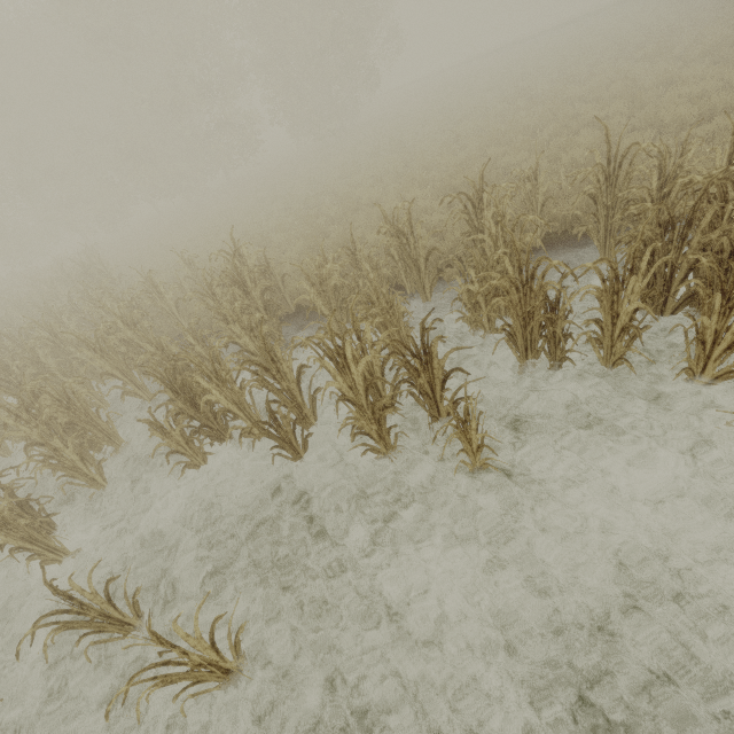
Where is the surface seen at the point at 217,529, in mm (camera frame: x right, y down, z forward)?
(-1963, 2128, 4812)

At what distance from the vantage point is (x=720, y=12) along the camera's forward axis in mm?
14391

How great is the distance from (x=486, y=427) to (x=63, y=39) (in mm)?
33349

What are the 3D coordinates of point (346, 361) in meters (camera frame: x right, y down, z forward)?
(-0.23, -0.06, 4.25)

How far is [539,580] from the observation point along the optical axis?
10.9 feet

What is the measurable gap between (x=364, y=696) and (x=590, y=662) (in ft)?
6.07

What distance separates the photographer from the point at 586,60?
16734 mm

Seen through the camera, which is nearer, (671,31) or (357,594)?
(357,594)

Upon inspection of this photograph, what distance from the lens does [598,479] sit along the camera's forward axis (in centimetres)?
376

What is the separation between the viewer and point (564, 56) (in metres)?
19.5

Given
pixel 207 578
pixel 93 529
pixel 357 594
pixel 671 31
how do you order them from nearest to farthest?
pixel 357 594 → pixel 207 578 → pixel 93 529 → pixel 671 31

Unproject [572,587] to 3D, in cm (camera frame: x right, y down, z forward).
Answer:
(180, 193, 320)

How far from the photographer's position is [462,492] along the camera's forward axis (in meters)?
4.11

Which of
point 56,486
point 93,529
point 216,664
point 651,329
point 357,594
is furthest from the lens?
point 56,486

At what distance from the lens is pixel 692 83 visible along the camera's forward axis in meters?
9.49

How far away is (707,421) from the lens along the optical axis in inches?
150

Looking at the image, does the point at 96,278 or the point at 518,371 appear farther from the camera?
the point at 96,278

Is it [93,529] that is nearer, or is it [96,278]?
[93,529]

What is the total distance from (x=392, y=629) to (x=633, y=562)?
222 centimetres

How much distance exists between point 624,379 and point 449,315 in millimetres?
2784

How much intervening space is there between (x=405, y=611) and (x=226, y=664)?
5.41 feet

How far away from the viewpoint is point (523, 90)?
15.7m
